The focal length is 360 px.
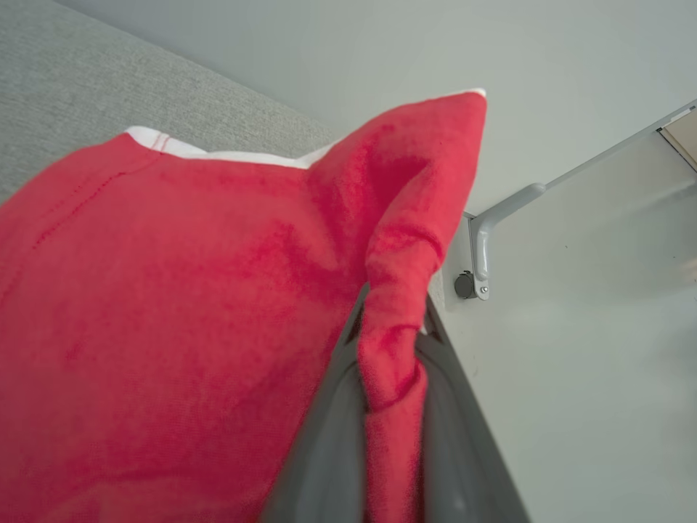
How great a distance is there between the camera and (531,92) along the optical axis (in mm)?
506

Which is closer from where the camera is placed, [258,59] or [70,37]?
[70,37]

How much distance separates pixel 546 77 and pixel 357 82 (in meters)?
0.270

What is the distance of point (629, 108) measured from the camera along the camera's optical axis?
51.3cm

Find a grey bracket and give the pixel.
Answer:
[483, 240]

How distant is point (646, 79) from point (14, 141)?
0.681 m

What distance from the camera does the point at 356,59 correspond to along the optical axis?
48.7cm

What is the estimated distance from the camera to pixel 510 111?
0.540 metres

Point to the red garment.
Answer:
[168, 327]

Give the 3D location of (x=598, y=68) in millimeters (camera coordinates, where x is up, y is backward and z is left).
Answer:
(268, -461, -347)

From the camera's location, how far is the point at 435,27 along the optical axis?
43.7 centimetres

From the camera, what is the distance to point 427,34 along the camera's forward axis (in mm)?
446

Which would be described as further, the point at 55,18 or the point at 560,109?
the point at 560,109

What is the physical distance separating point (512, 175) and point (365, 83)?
0.342 metres

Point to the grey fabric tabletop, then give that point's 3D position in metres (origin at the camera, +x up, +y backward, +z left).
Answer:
[1, 94], at (0.072, -0.158, 0.149)

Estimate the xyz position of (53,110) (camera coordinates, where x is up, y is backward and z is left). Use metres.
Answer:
(0.068, -0.167, 0.133)

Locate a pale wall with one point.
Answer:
(349, 57)

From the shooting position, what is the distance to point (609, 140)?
0.574 metres

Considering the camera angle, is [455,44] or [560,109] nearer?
[455,44]

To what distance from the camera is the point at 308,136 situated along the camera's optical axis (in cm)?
26.8

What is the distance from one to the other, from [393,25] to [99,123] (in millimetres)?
391
